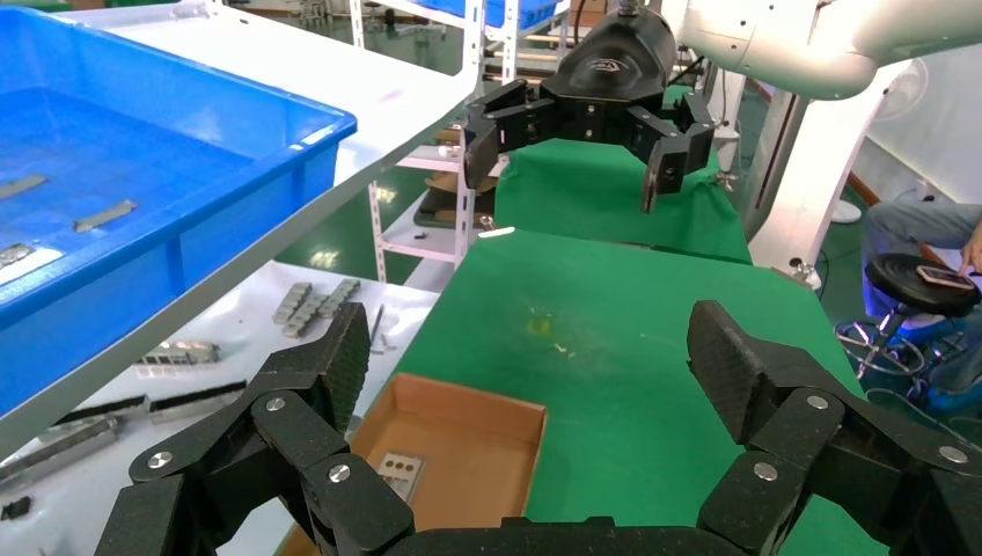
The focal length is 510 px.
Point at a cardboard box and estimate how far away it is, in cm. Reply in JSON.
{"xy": [455, 425], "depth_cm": 58.4}
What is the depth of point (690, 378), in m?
0.676
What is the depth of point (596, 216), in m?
1.460
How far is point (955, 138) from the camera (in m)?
2.533
